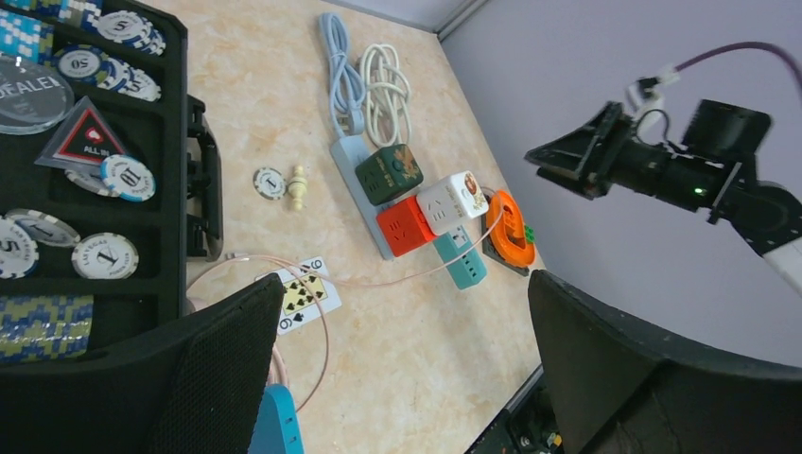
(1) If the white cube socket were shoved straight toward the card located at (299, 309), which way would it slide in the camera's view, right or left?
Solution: Left
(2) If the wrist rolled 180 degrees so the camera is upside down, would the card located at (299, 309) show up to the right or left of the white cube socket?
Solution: Right
